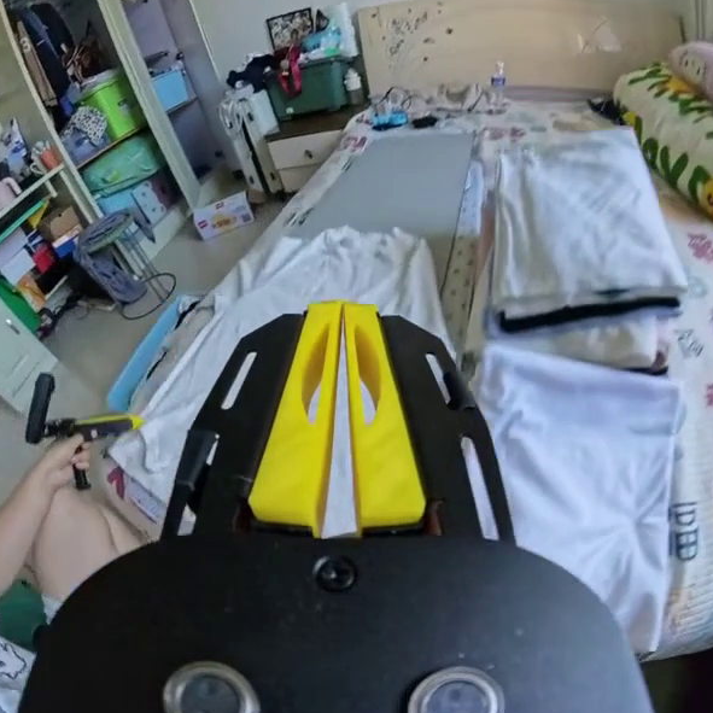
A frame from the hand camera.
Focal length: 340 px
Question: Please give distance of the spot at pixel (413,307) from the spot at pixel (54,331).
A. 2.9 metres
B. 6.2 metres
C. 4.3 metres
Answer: A

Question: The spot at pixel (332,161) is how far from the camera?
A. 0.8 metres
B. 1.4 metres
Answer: B

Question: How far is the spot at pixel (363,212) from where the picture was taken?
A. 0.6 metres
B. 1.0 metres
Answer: B

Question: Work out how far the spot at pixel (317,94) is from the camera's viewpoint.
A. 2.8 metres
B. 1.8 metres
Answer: B

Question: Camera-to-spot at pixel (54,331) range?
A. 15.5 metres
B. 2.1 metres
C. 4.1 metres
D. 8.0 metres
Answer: B

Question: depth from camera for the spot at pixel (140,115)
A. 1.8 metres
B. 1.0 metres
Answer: A

